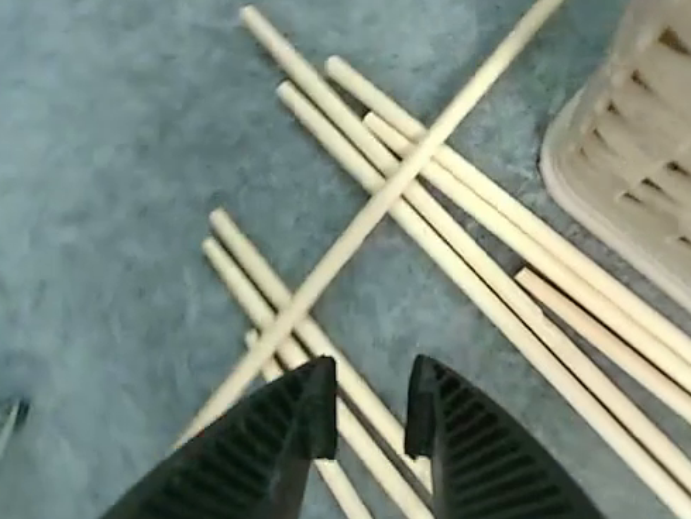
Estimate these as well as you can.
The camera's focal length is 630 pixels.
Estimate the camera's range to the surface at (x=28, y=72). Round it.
0.21m.

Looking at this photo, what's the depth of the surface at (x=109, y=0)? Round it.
0.20m.

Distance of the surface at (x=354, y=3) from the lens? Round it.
0.19m.

